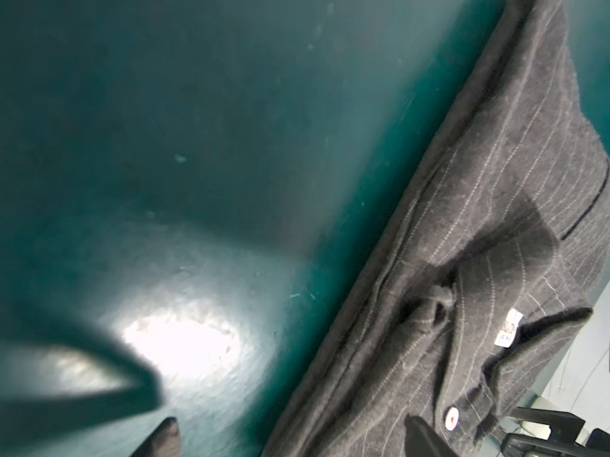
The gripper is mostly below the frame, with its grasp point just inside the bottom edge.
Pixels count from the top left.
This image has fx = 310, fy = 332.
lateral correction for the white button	Right
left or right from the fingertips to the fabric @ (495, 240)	Right
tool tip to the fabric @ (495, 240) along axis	6.5 cm
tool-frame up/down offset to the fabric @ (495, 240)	3.6 cm up
